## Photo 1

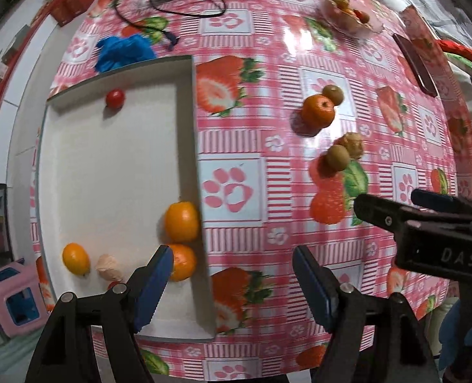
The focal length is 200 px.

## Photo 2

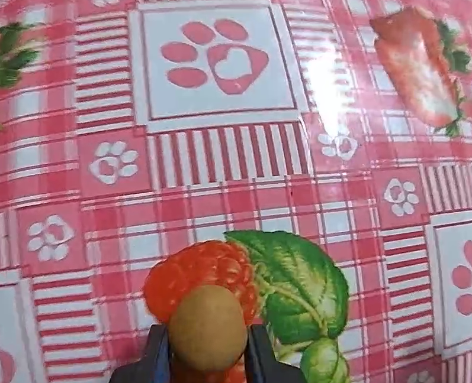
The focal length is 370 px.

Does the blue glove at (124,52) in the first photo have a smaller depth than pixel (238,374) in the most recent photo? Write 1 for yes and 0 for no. 0
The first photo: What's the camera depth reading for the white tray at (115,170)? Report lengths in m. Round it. 0.19 metres.
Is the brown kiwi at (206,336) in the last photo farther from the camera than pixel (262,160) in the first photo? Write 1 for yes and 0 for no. 0
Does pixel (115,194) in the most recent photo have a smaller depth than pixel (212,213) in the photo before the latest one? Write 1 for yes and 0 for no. 1
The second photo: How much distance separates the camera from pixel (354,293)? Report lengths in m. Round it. 0.15 metres.
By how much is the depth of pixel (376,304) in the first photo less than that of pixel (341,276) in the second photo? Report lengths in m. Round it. 0.09 metres.
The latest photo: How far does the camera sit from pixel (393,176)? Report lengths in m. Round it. 0.17 metres.
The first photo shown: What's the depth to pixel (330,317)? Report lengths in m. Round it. 0.06 metres.
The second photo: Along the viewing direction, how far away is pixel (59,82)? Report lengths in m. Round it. 0.15 metres.
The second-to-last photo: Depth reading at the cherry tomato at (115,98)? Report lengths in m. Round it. 0.17 metres.
